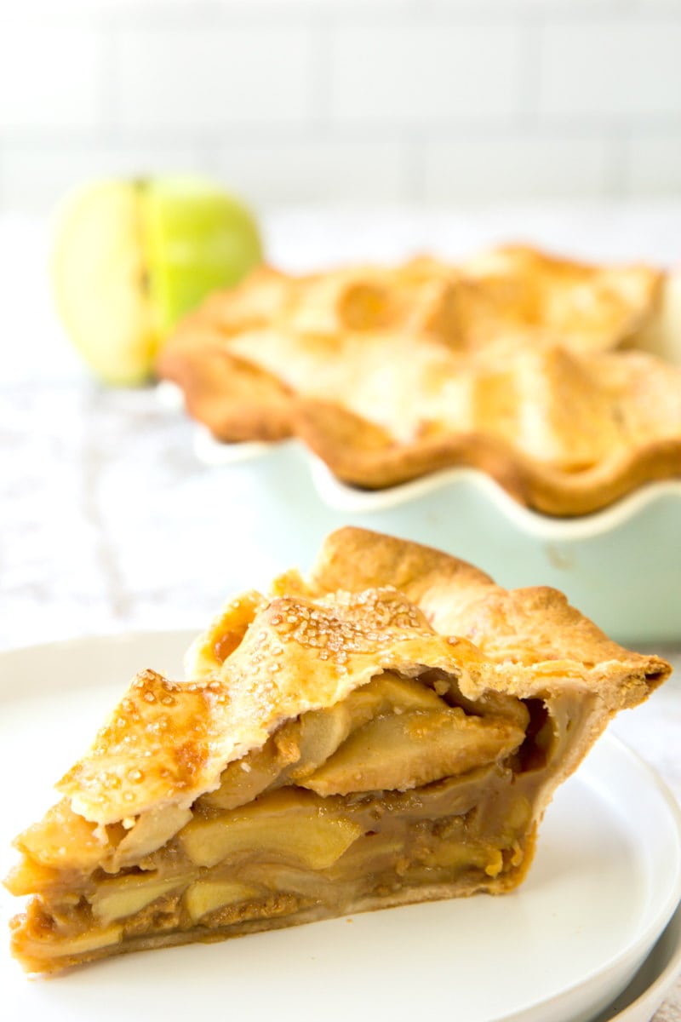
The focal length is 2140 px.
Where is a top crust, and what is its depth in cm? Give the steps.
Pixel: (343, 655)
Edge pixels: (67, 772), (573, 609)
Size in the image = sqrt((573 - 67)^2 + (772 - 609)^2) = 532 px
True size ≈ 9.3 cm
Distance from the camera = focal length * true size / size in the image = 2140 * 9.3 / 532 = 37.4 cm
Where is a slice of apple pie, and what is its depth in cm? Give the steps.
Pixel: (323, 758)
Edge pixels: (16, 891), (603, 635)
Size in the image = sqrt((603 - 16)^2 + (891 - 635)^2) = 640 px
True size ≈ 11.2 cm
Distance from the camera = focal length * true size / size in the image = 2140 * 11.2 / 640 = 37.5 cm
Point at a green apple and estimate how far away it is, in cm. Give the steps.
Pixel: (144, 265)
Edge pixels: (71, 334), (224, 191)
Size in the image = sqrt((224 - 71)^2 + (334 - 191)^2) = 209 px
True size ≈ 7.2 cm
Distance from the camera = focal length * true size / size in the image = 2140 * 7.2 / 209 = 73.7 cm
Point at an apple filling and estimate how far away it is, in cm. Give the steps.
Pixel: (306, 826)
Edge pixels: (16, 924), (576, 720)
Size in the image = sqrt((576 - 16)^2 + (924 - 720)^2) = 596 px
True size ≈ 10.5 cm
Distance from the camera = focal length * true size / size in the image = 2140 * 10.5 / 596 = 37.7 cm
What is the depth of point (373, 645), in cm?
37.3
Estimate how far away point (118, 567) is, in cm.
55.6
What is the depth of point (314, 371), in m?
0.560
